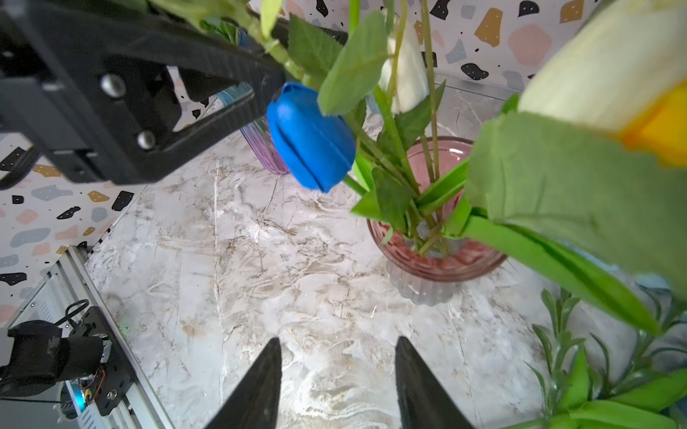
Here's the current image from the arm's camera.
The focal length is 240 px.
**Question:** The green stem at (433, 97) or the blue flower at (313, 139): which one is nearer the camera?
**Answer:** the blue flower

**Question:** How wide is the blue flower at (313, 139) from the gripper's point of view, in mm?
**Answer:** 25 mm

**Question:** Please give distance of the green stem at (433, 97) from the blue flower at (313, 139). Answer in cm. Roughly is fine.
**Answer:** 9 cm

